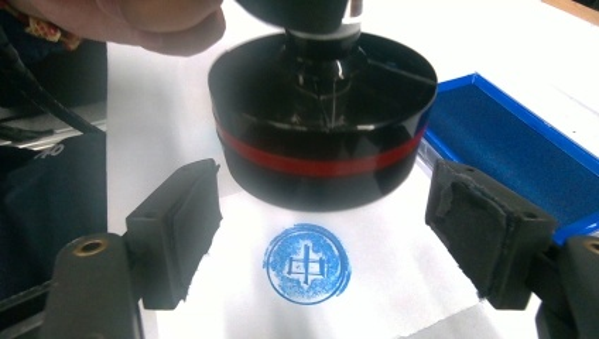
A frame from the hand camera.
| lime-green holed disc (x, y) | not visible |
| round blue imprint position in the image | (307, 263) |
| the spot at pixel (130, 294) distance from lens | 0.052 metres |
